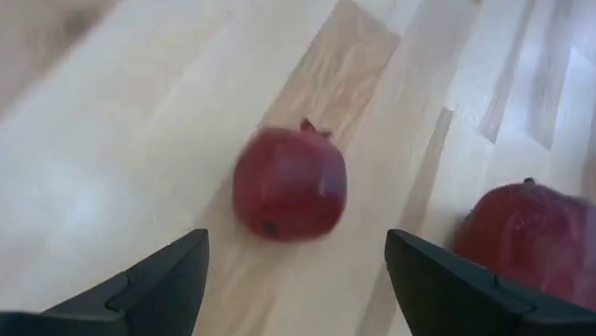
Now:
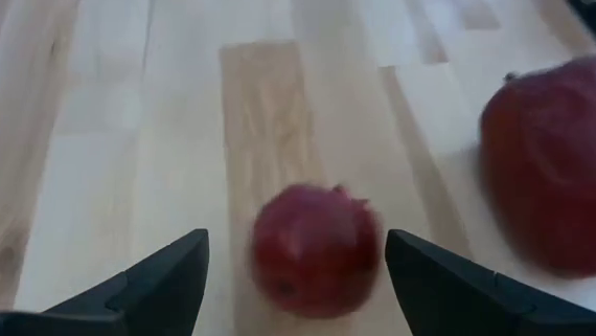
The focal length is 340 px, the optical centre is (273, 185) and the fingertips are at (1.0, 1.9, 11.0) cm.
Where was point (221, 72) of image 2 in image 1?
[330, 15]
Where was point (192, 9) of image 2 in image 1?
out of view
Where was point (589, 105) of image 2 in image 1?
[568, 231]
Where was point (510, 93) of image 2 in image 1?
[518, 188]
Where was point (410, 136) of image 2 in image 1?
[426, 173]
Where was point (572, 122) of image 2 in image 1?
[546, 234]
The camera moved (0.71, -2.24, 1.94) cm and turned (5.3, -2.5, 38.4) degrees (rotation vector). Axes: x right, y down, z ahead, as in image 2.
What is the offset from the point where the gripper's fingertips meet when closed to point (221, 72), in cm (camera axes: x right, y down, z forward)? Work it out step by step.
In image 1: (330, 15)
Lens distortion: small, but there's too little parallax to triangulate reliably
Estimated depth ≈ 19.1 cm
Right of the camera = (x − centre x) × depth / focal length = (221 − 273) × 19.1 / 340 = -2.9 cm
Down from the camera = (y − centre y) × depth / focal length = (72 − 185) × 19.1 / 340 = -6.3 cm
Offset = (right, down, depth) − fingertips = (-2.9, -6.3, 19.1) − (1.0, 1.9, 11.0) = (-3.9, -8.2, 8.1) cm
Between the fingers? no
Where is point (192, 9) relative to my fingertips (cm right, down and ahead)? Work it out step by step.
In image 1: out of view, so can't triangulate
Estimated depth ≈ 21.4 cm
Right of the camera = (x − centre x) × depth / focal length = (192 − 273) × 21.4 / 340 = -5.1 cm
Down from the camera = (y − centre y) × depth / focal length = (9 − 185) × 21.4 / 340 = -11.1 cm
Offset = (right, down, depth) − fingertips = (-5.1, -11.1, 21.4) − (1.0, 1.9, 11.0) = (-6.1, -13.0, 10.4) cm
Between the fingers? no
